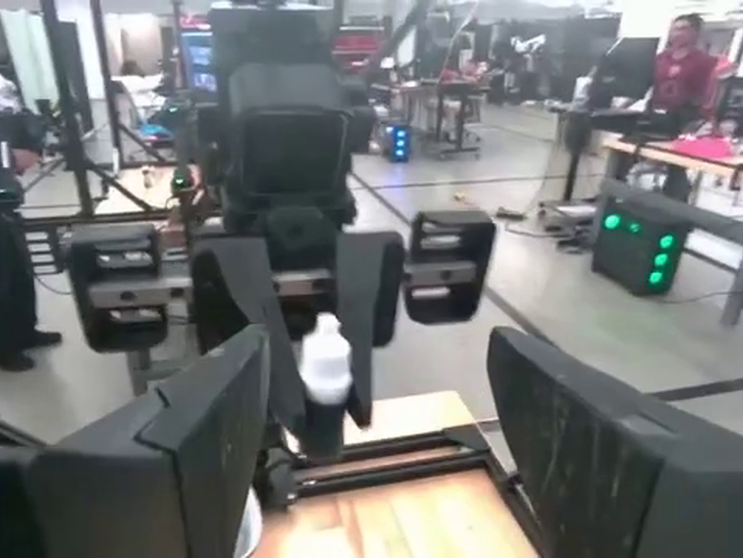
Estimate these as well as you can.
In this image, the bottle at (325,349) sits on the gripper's left.
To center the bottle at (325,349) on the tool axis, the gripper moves 1.2 centimetres to the left and 2.2 centimetres down.
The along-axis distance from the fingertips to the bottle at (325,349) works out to 4.7 centimetres.
